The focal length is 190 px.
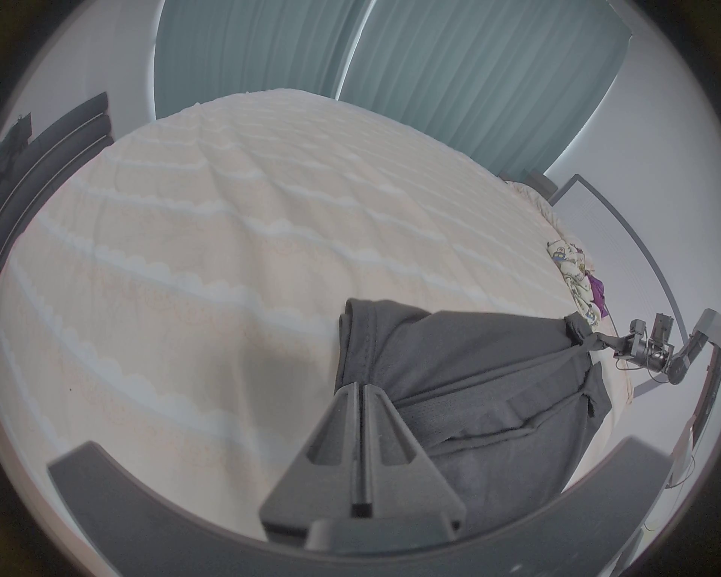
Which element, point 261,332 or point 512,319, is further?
point 512,319

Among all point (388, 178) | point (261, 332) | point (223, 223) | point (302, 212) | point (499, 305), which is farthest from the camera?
point (388, 178)

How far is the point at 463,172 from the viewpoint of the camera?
0.61 metres

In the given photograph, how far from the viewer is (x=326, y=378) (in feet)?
0.37

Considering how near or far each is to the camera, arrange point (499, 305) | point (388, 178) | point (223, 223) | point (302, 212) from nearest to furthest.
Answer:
point (223, 223)
point (302, 212)
point (499, 305)
point (388, 178)

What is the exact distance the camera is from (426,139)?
2.572ft

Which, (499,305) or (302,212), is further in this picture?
(499,305)

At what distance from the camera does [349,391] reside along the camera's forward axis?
8.2 cm

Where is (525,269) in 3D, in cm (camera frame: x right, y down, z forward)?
(33.9, -3.8, 32.5)

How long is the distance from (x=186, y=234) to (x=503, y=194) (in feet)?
3.54

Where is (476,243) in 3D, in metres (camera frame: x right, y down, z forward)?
(0.193, -0.074, 0.290)

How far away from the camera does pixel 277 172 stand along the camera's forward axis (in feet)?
0.71

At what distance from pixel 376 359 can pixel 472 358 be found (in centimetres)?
9.5

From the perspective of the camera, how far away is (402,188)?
0.991 ft

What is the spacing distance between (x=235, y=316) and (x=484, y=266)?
0.31 metres

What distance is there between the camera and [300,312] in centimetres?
13.1

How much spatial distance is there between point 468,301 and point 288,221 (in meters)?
0.21

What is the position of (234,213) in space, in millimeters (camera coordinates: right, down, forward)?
(-116, -69, 155)

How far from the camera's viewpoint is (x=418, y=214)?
266 millimetres

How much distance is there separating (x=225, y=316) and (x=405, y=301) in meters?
0.14

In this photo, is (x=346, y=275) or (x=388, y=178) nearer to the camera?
(x=346, y=275)

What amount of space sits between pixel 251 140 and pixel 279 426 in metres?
0.39

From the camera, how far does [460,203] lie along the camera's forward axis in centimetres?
37.5
